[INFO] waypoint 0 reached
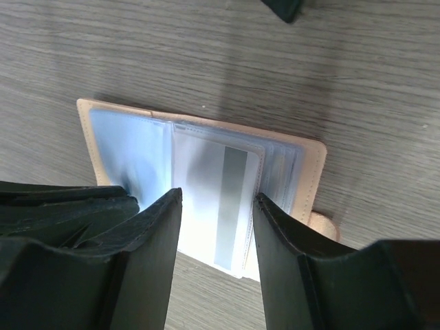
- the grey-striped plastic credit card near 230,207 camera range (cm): 16.3
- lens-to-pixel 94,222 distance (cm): 16.1
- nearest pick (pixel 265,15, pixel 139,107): pixel 265,15
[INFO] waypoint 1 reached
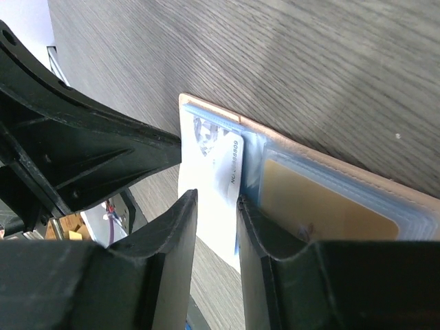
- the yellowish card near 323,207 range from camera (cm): 10.7
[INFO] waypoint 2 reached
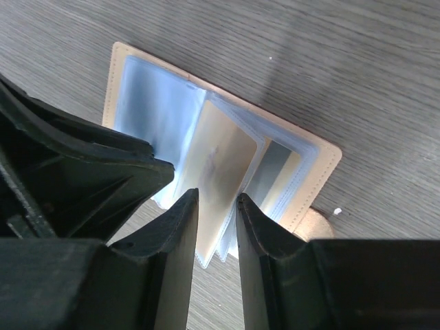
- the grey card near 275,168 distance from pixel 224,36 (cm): 8.2
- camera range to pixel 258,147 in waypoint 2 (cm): 15.9
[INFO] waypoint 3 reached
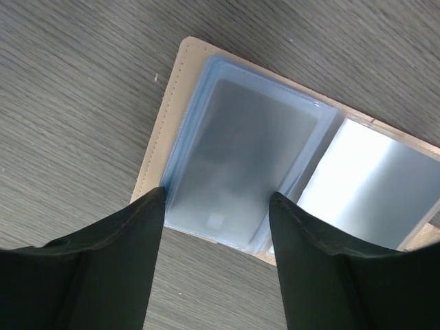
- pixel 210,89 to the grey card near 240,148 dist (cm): 3.3
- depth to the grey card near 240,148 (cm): 14.1
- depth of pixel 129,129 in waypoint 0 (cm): 17.1
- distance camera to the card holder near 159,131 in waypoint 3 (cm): 14.1
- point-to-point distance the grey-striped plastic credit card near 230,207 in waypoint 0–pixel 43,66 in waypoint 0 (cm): 16.8
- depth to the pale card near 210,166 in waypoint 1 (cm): 15.9
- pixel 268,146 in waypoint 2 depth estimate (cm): 15.8
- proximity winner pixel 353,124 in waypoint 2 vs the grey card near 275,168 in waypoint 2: pixel 353,124 in waypoint 2
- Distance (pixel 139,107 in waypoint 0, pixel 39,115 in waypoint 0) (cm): 10.3
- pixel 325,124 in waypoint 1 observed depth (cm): 10.0
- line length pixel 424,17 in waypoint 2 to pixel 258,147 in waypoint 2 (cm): 9.5
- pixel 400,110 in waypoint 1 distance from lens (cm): 7.9
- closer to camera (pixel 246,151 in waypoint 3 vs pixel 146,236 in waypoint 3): pixel 146,236 in waypoint 3
